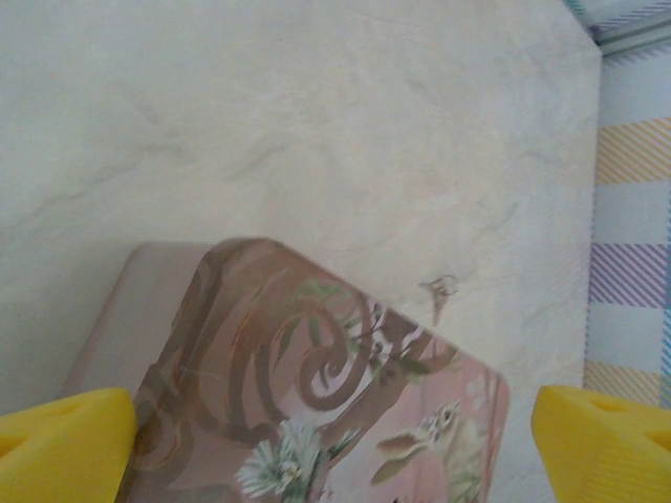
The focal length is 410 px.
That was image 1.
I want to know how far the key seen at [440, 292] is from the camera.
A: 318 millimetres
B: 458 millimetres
A
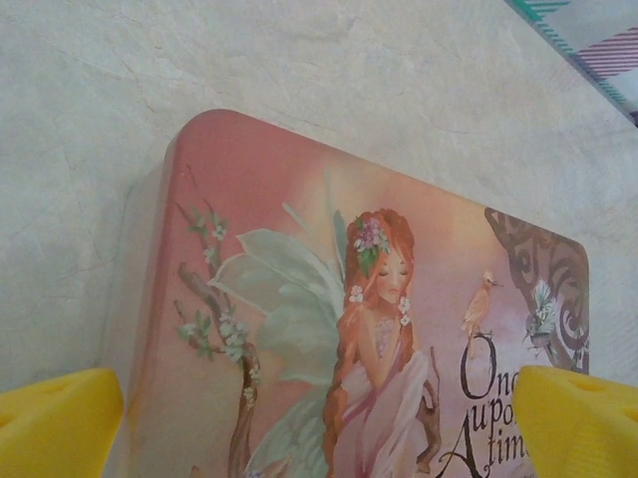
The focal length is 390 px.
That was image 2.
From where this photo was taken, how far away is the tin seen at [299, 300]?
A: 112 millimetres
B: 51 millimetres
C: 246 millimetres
A
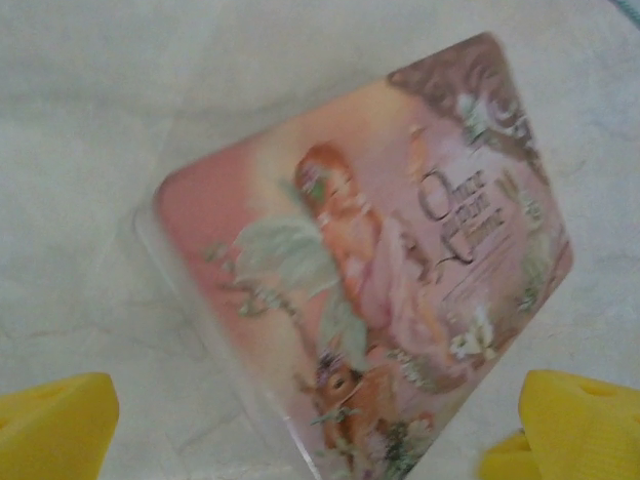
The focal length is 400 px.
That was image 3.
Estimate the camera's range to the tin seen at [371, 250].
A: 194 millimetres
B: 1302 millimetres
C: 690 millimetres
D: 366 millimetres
A
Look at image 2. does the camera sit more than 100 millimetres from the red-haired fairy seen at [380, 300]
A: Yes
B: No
A
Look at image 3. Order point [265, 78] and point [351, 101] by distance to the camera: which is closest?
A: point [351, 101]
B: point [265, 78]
A
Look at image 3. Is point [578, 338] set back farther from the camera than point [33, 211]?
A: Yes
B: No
A
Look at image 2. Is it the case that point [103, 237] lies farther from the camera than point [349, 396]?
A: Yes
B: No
A
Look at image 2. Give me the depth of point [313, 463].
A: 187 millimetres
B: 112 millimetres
B
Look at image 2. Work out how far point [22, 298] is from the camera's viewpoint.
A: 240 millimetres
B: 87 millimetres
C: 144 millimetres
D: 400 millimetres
C
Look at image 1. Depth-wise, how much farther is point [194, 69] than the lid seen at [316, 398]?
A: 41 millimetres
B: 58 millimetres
B
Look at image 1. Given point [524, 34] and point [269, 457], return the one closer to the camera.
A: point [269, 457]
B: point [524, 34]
A
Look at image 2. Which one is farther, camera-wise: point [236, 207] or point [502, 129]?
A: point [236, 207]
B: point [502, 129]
B
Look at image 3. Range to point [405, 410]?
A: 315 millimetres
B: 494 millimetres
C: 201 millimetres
C
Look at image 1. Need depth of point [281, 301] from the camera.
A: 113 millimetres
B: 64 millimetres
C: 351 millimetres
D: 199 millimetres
A
